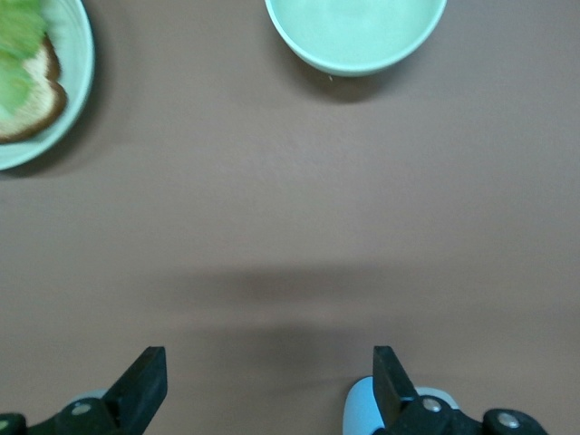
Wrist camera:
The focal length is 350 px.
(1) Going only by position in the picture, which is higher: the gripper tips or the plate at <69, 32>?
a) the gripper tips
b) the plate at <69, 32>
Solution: b
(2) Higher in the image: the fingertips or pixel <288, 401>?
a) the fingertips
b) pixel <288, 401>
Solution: a
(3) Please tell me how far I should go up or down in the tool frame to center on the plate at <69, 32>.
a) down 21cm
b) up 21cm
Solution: b
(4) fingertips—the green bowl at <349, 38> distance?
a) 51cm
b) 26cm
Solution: b
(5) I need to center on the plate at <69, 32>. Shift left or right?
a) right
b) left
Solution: b
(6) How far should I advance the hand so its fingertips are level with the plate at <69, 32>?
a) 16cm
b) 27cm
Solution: a
